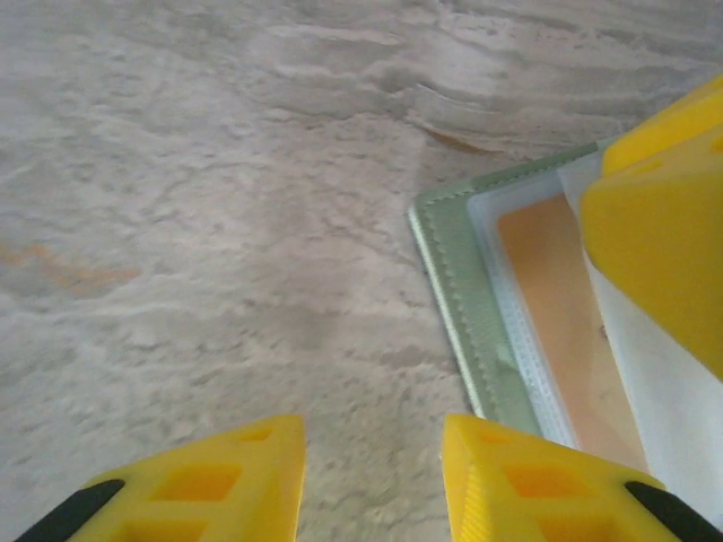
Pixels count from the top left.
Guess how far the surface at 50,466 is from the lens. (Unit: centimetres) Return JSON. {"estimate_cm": 8.8}
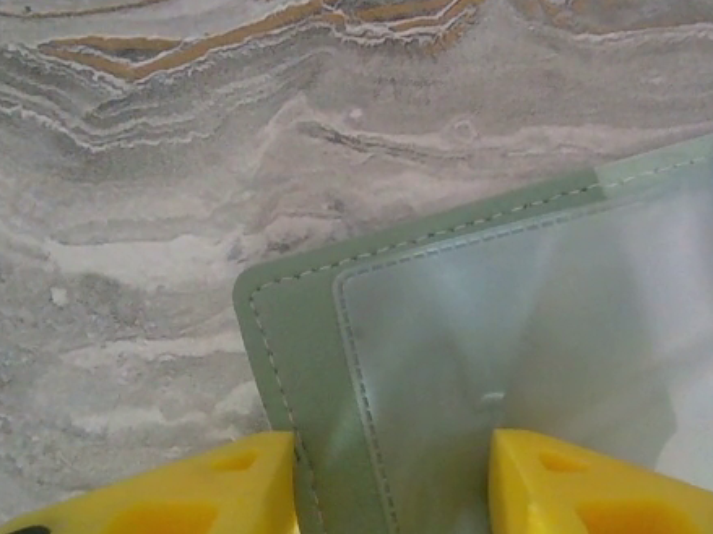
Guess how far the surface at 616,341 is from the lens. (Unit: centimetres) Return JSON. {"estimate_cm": 9.6}
